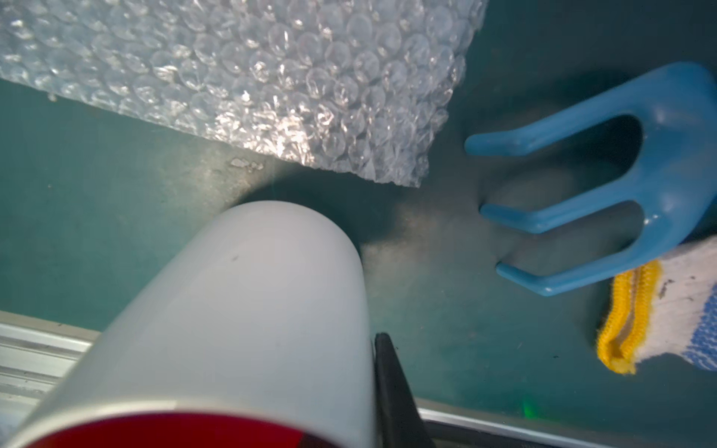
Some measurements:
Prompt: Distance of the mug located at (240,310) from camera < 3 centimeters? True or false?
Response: false

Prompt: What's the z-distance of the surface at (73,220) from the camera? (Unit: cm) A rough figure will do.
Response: That's 12 centimeters.

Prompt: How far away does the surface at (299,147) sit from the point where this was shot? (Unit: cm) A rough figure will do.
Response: Its depth is about 11 centimeters.

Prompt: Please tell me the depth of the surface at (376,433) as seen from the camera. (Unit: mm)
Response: Roughly 62 millimeters from the viewpoint.

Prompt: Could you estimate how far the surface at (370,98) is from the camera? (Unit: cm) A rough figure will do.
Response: Roughly 10 centimeters from the viewpoint.

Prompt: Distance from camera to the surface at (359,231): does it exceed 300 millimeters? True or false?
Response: false

